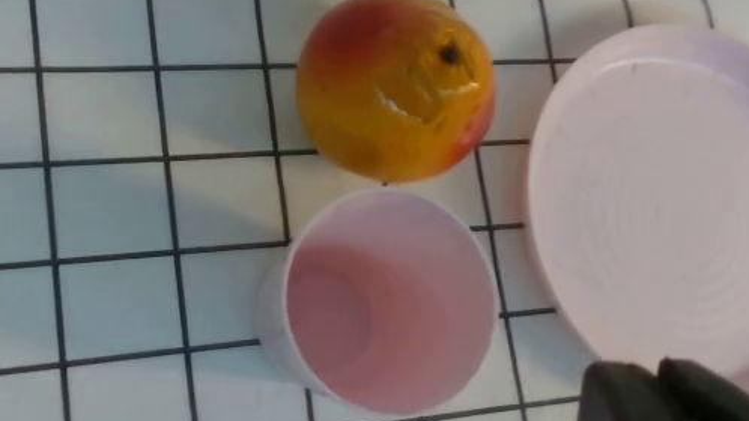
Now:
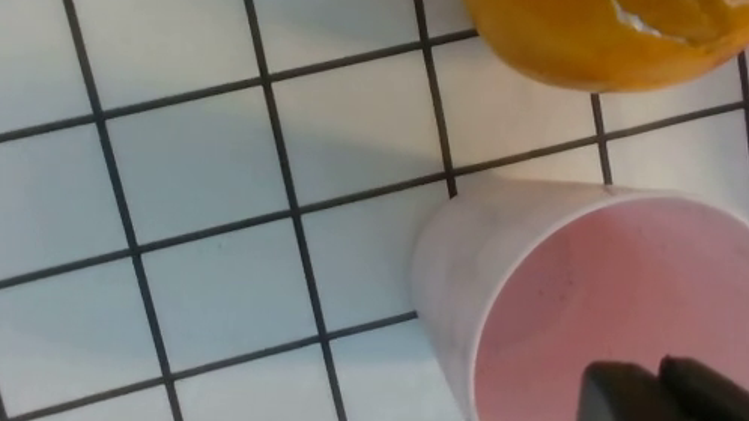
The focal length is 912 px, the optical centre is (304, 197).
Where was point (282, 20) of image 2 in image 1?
[182, 123]
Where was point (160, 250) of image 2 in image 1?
[73, 264]
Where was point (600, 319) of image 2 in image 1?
[387, 343]
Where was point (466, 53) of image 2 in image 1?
[304, 164]
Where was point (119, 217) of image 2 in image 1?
[48, 236]
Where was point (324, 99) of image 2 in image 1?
[205, 179]
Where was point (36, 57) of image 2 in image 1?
[11, 120]
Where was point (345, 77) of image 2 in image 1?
[221, 166]
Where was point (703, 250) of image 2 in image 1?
[442, 260]
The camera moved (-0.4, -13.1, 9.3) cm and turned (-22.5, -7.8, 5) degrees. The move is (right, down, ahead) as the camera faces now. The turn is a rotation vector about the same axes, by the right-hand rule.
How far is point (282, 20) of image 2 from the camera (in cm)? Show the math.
Same point in image 1: (182, 123)
Lens distortion: small
Without the rotation = (182, 123) rotated by (22.5, 7.8, -5) degrees = (278, -261)
Shift in y = -261 - 20 = -281 px
Pixels from centre = -261 - 197 = -458 px
Depth = (focal length * move down - pixels from centre * move ahead) / shift = (912 * (-13.1) - (-458) * 9.3) / (-281) = (-11947.2 - (-4259.4)) / (-281) = -7687.8 / (-281) = 27.4 cm
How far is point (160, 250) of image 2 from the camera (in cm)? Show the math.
Same point in image 1: (73, 264)
Lens distortion: small
Without the rotation = (73, 264) rotated by (22.5, 7.8, -5) degrees = (186, -86)
Shift in y = -86 - 250 = -336 px
Pixels from centre = -86 - 197 = -283 px
Depth = (focal length * move down - pixels from centre * move ahead) / shift = (912 * (-13.1) - (-283) * 9.3) / (-336) = (-11947.2 - (-2631.9)) / (-336) = -9315.3 / (-336) = 27.7 cm
